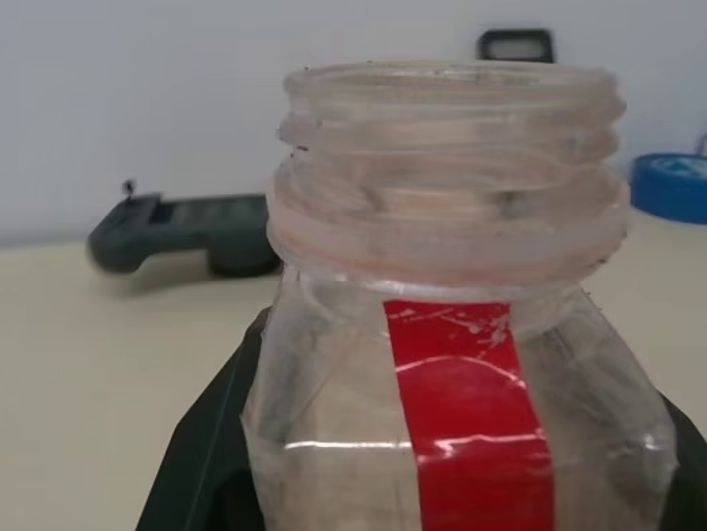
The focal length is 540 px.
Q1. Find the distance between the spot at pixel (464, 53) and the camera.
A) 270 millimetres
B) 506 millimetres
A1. B)

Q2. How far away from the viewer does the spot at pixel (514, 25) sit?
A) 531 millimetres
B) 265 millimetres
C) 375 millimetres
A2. A)

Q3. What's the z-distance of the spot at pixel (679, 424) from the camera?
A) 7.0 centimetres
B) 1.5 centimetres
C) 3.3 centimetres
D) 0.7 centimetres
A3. A)

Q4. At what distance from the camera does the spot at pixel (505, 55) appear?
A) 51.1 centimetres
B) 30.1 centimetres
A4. A)

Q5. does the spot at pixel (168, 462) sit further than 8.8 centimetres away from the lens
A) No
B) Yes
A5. A)

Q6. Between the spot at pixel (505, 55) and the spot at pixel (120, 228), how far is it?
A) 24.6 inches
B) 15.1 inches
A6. B)

